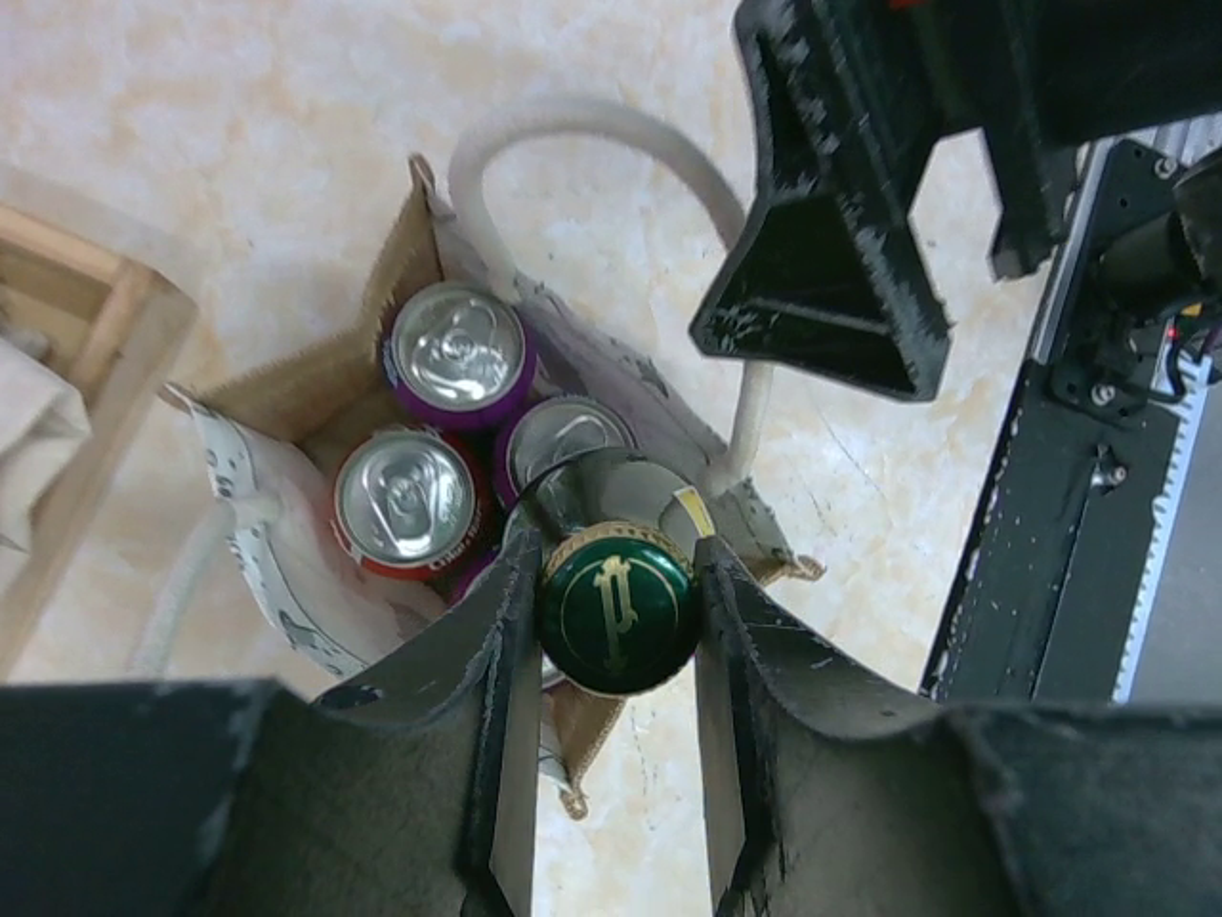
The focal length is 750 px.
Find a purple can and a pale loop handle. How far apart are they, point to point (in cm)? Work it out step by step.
Purple can: pixel (461, 358), depth ≈ 30.8 cm
Pale loop handle: pixel (548, 115), depth ≈ 20.0 cm
Difference in the image plane ≈ 6.9 cm
Depth difference = 30.8 - 20.0 = 10.8 cm
Straight-line distance = sqrt(difference in the image plane^2 + depth difference^2) = sqrt(6.9^2 + 10.8^2) = 12.8 cm
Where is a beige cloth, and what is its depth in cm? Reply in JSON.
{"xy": [44, 421], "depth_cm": 30.4}
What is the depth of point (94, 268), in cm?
34.3
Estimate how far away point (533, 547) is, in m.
0.144
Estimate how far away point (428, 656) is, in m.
0.088
